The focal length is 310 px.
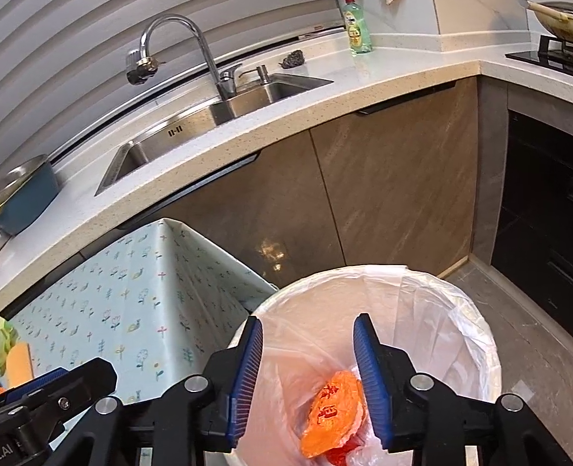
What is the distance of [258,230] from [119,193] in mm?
289

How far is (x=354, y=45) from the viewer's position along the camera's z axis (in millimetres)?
871

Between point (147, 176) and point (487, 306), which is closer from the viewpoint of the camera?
point (147, 176)

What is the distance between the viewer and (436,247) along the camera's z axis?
2.983 ft

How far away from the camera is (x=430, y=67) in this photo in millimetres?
564

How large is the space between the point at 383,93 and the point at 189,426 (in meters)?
0.63

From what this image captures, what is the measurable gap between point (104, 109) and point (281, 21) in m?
0.70

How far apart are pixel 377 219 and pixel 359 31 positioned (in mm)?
628

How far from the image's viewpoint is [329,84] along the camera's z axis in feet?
1.99

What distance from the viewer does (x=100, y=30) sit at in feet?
2.36

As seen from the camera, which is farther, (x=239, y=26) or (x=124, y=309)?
(x=239, y=26)

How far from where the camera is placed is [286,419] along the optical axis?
330 mm

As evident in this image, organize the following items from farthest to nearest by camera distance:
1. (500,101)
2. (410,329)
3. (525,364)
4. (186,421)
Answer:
(525,364) > (500,101) > (410,329) > (186,421)

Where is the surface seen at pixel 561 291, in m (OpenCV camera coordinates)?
(0.813, 0.162, 0.628)

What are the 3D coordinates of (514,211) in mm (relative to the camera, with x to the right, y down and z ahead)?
(672, -74, 733)

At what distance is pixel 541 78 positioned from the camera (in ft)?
1.41

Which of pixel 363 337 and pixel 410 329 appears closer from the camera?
pixel 363 337

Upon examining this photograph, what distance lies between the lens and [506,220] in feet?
2.55

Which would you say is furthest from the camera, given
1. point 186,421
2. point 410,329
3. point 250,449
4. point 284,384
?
point 284,384

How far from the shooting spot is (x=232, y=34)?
0.91m

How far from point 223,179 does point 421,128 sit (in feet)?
1.52

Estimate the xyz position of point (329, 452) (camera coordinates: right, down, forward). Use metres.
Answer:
(0.050, 0.275, 0.313)

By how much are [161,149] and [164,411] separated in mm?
973
